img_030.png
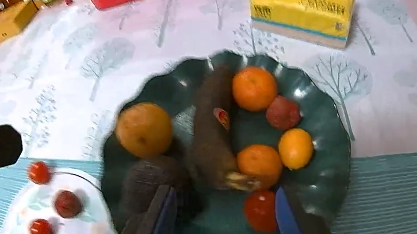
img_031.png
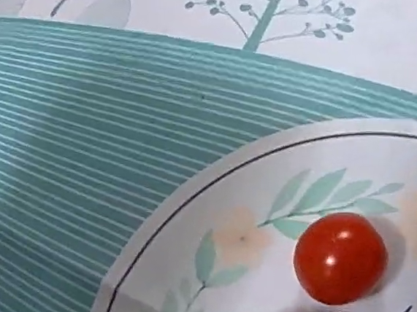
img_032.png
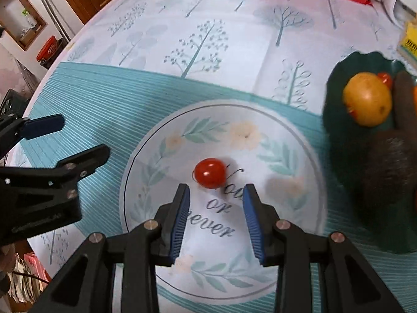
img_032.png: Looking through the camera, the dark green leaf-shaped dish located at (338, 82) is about 16 cm away.
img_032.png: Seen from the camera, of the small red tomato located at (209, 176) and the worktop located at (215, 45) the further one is the worktop.
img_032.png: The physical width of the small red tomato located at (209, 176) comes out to 3 cm.
